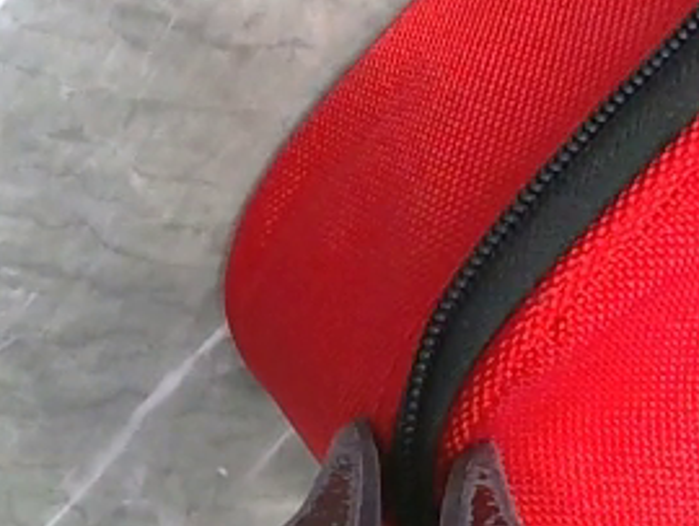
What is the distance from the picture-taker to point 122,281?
0.202 metres

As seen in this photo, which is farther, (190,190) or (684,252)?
(190,190)

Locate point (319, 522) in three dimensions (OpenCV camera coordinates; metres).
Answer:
(-0.003, 0.027, 0.106)

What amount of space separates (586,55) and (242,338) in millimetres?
89

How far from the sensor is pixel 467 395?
0.445ft

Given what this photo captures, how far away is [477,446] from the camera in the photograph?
13.2cm

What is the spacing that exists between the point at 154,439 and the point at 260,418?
0.076 ft

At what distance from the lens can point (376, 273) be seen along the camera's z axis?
0.542 feet

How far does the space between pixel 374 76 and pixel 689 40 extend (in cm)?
6.7

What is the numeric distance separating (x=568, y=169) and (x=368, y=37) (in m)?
0.076

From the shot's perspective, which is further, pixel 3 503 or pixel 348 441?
pixel 3 503

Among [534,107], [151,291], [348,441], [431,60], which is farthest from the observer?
[151,291]

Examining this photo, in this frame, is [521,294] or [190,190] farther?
[190,190]

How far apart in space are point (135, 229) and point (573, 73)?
0.294ft

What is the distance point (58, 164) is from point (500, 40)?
0.082m

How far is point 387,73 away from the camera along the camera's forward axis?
0.627ft

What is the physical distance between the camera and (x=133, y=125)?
7.61 inches

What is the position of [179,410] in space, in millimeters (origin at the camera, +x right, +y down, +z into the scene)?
(-35, 31, 216)

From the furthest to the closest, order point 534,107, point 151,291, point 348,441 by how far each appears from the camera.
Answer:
1. point 151,291
2. point 534,107
3. point 348,441

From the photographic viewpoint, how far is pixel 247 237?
204 mm

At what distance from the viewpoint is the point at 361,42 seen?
205mm

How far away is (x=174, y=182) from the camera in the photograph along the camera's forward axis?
0.200 m

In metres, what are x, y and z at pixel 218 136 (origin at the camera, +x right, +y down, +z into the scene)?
(-0.024, -0.024, 0.200)
